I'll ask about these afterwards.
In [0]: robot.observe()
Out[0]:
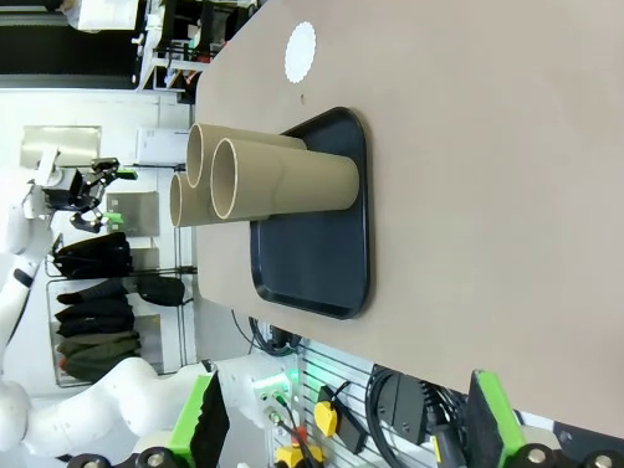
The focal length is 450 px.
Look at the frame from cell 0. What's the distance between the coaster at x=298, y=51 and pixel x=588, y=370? 0.589 m
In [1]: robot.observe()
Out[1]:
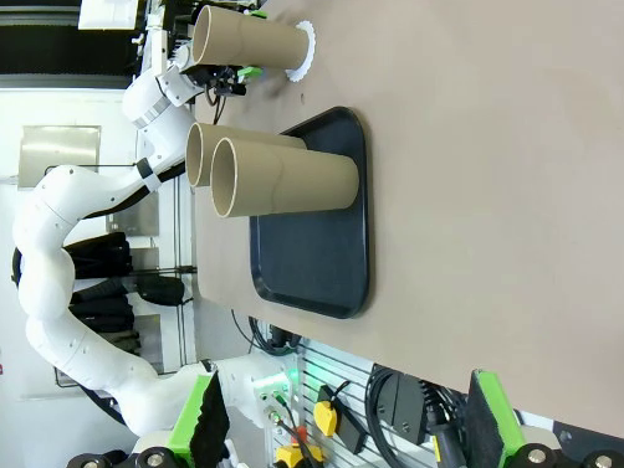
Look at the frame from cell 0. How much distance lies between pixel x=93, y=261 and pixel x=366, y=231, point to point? 3.696 m
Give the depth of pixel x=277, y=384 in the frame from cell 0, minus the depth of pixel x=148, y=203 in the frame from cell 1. -3.115 m
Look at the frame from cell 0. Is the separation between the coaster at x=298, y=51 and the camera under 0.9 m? Yes
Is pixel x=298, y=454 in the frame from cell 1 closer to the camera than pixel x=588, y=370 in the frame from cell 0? No
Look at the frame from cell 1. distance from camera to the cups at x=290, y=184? 0.476 m
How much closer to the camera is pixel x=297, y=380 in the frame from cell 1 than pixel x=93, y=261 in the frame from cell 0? 2.651 m
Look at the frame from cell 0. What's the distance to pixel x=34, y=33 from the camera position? 3.475 m
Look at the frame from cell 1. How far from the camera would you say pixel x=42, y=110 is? 3.553 m
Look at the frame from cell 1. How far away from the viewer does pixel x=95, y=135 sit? 3.804 m
